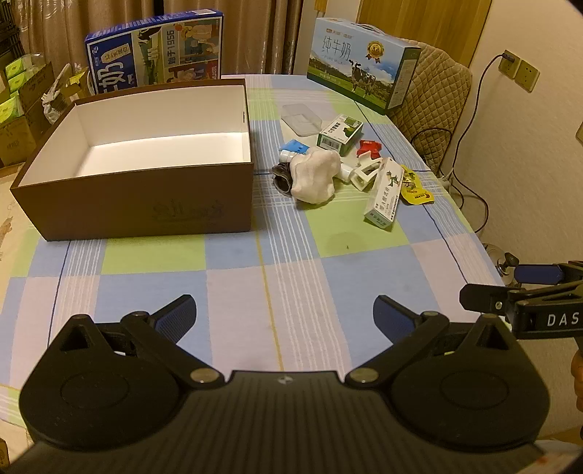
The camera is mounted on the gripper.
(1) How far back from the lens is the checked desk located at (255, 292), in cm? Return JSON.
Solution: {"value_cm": 31.0}
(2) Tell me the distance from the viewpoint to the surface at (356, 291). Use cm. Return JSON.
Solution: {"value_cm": 32.3}
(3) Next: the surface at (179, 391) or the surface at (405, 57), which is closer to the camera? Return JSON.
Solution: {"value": "surface at (179, 391)"}
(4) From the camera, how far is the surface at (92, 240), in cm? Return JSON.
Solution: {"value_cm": 32.0}
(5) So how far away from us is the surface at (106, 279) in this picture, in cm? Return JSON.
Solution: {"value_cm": 29.0}
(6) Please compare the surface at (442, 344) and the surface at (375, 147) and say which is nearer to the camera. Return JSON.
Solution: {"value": "surface at (442, 344)"}
